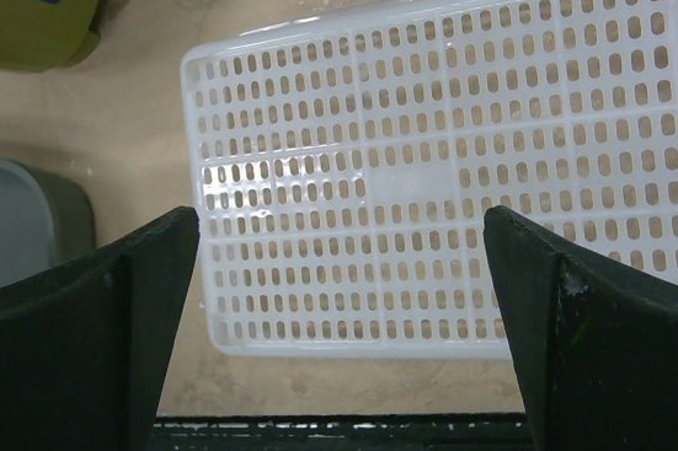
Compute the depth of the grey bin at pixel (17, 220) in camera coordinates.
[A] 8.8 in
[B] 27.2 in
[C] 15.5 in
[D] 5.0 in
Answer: [C]
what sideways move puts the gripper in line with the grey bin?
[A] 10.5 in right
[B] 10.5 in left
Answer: [B]
